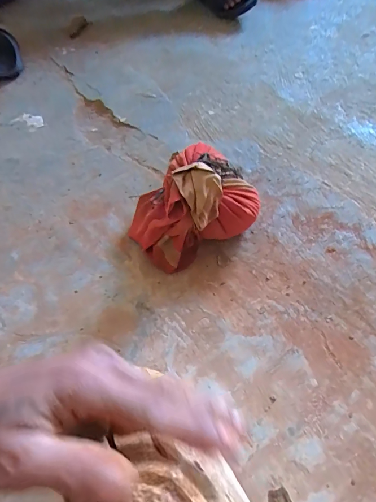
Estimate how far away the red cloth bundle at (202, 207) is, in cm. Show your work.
Endpoints: (146, 253), (235, 168)
Physical size ≈ 19.9 cm
Size in the image = √((235 - 146)² + (253 - 168)²) = 123 px
Focal length ≈ 330 px
Distance = focal length · physical size / size in the image = 330 · 19.9 / 123 = 53.4 cm
